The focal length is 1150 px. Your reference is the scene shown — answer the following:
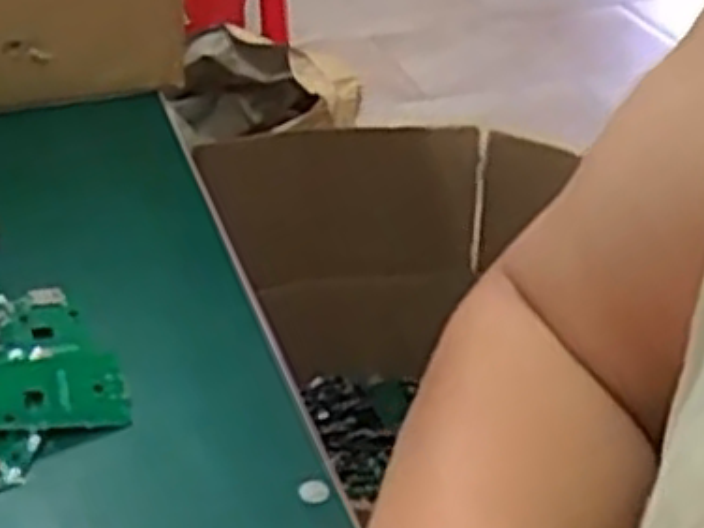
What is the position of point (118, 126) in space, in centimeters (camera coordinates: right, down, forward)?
(-13.3, -7.8, 64.4)

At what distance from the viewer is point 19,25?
60.6 centimetres

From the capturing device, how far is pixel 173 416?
45.2 centimetres

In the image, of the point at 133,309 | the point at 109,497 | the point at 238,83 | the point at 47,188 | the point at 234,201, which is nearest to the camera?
the point at 109,497

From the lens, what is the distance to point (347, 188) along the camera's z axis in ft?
3.402

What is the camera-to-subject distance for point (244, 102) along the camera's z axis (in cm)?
175.5

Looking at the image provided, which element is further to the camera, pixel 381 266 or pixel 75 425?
pixel 381 266

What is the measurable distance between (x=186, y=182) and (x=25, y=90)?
11.5 cm

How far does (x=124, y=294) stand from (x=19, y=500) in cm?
12.0

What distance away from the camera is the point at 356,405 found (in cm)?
114.0

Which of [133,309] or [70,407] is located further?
[133,309]

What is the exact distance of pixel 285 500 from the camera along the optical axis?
0.425 meters

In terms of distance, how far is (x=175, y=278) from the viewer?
52.6cm

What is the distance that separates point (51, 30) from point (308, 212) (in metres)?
0.450

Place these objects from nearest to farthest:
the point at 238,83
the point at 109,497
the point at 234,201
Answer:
the point at 109,497 < the point at 234,201 < the point at 238,83

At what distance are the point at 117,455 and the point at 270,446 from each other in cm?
5.7

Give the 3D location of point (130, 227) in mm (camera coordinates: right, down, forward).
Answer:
(-109, -18, 561)

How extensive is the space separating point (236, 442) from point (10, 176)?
222 mm

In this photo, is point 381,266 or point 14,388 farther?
point 381,266

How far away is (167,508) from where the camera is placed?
0.416 metres

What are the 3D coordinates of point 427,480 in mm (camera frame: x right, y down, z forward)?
(20, 58, 329)

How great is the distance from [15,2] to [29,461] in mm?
278

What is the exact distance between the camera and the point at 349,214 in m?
1.057
